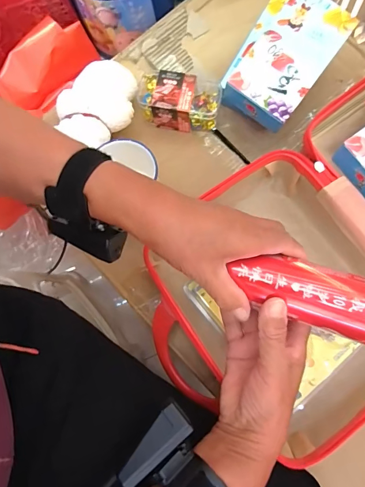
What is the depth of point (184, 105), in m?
0.486
